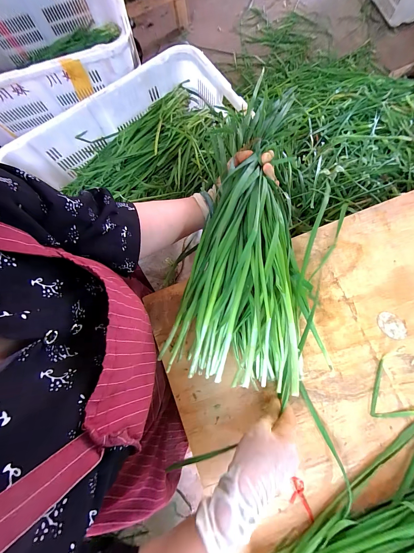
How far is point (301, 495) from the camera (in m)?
0.309
